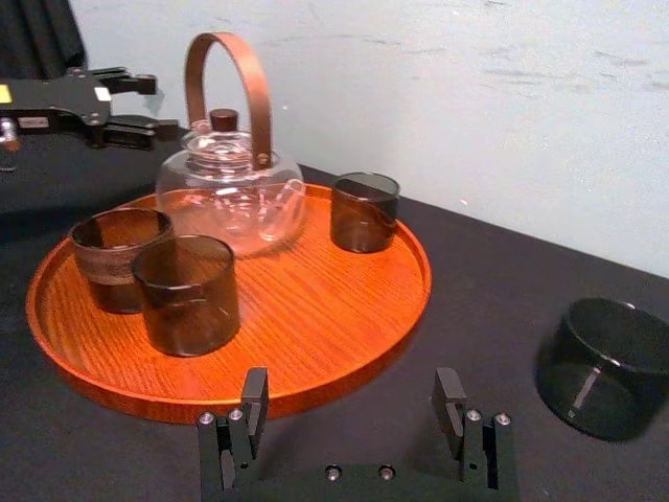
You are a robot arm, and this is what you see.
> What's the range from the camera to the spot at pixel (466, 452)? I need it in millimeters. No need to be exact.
142 mm
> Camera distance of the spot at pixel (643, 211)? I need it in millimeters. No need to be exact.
399 mm
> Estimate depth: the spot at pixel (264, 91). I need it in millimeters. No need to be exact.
319 mm
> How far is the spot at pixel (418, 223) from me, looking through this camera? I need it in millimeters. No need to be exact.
477 mm
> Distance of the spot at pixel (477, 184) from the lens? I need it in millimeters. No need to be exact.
486 mm
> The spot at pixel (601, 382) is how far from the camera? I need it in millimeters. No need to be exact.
227 mm
